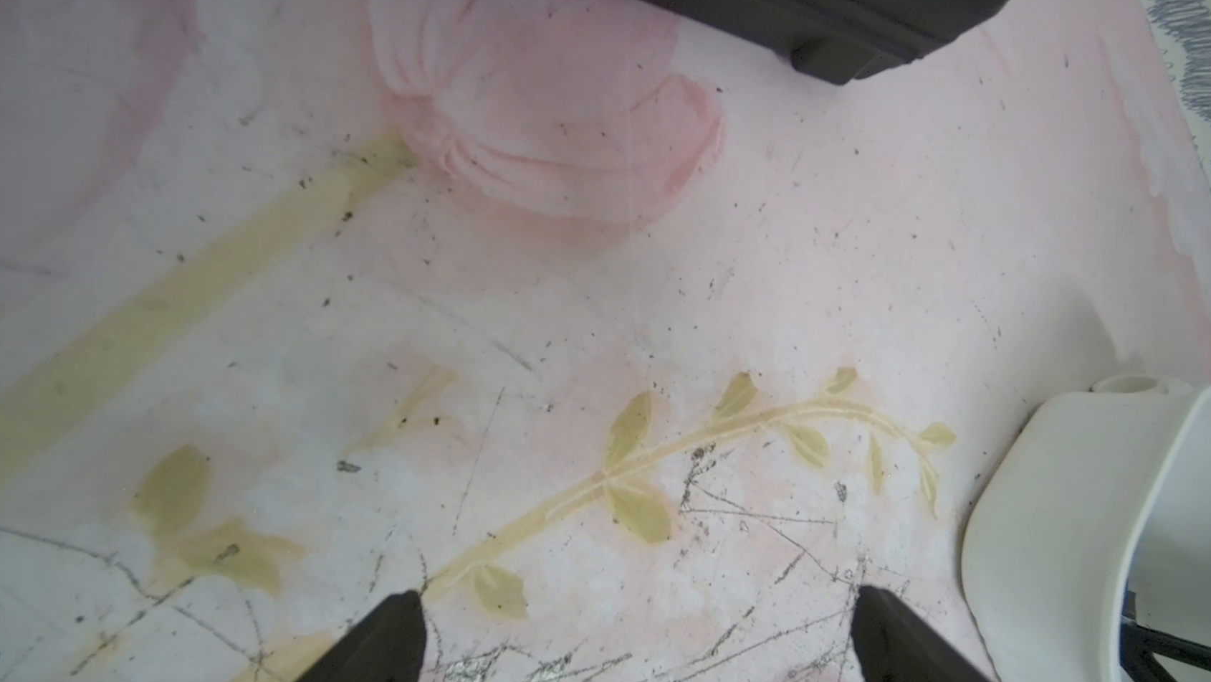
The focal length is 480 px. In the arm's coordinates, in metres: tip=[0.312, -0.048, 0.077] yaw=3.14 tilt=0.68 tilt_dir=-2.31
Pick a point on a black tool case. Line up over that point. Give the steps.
Black tool case: at (855, 1)
Spot straight below the gripper: (546, 527)
Error right in the picture ≈ 0.078 m
Error up in the picture ≈ 0.146 m
Picture right, in the arm's axes = (cos(yaw), sin(yaw)) = (cos(3.14), sin(3.14)) = (-1.000, 0.002)
Picture up, in the arm's axes = (-sin(yaw), cos(yaw)) = (-0.002, -1.000)
Move = error right * picture right + error up * picture up = 0.078 * (-1.000, 0.002) + 0.146 * (-0.002, -1.000) = (-0.078, -0.146) m
New position = tip + move = (0.312, -0.048) + (-0.078, -0.146) = (0.234, -0.194) m
Length of the move = sqrt((-0.078)^2 + (-0.146)^2) = 0.166 m
Lined up to begin with (within 0.02 m)? 0.166 >= 0.02, so no
